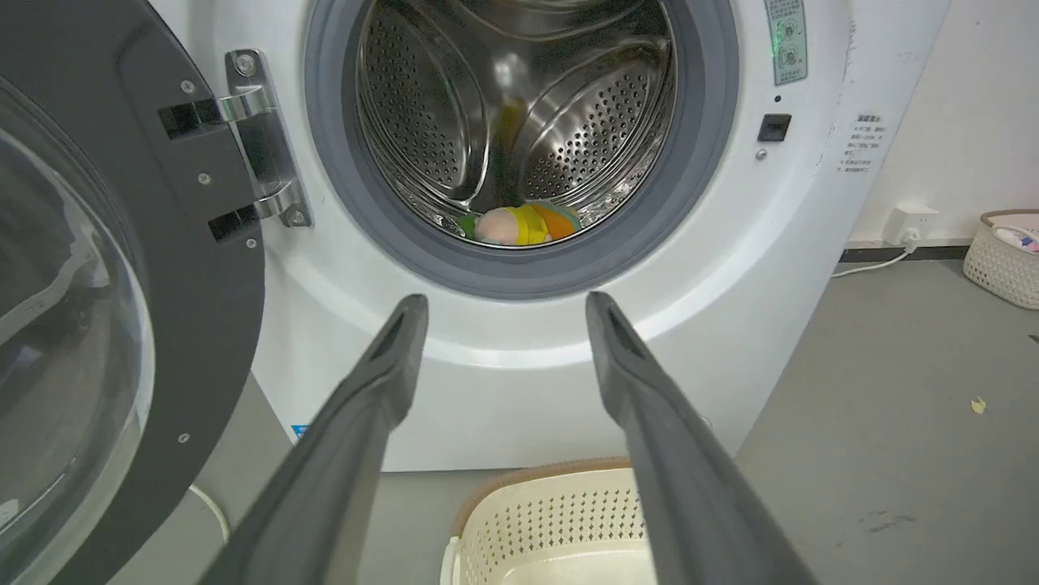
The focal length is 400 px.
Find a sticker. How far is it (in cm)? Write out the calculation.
Position in the image: (860, 159)
Edges: (857, 172), (875, 115)
Size in pixels = √((875 - 857)² + (172 - 115)²) = 60 px
Actual size ≈ 4.6 cm
Distance = focal length × actual size / size in pixels = 400 × 4.6 / 60 = 30.7 cm
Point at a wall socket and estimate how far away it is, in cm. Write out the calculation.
Position in the image: (914, 216)
Edges: (899, 244), (919, 203)
Size in pixels = √((919 - 899)² + (244 - 203)²) = 46 px
Actual size ≈ 10.8 cm
Distance = focal length × actual size / size in pixels = 400 × 10.8 / 46 = 93.9 cm
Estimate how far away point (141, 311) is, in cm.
19.0
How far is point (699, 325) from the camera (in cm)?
41.4
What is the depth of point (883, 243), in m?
0.98
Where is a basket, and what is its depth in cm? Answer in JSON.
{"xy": [549, 526], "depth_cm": 47.4}
